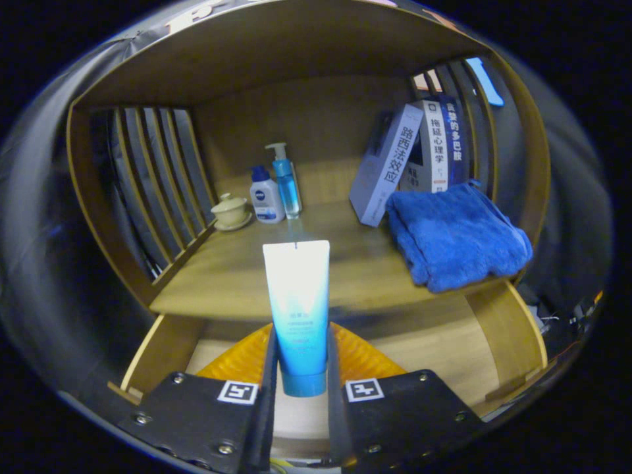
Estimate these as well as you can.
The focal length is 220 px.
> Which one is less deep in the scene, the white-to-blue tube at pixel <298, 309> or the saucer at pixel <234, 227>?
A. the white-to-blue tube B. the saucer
A. the white-to-blue tube
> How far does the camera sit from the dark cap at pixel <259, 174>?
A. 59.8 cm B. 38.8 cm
B. 38.8 cm
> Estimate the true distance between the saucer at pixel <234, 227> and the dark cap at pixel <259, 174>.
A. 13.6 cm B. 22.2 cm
A. 13.6 cm
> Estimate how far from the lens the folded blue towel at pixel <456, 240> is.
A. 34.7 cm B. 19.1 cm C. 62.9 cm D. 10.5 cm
B. 19.1 cm
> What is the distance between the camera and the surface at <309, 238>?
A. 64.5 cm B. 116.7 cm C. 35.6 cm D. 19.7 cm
C. 35.6 cm
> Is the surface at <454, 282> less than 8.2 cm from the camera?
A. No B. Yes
A. No
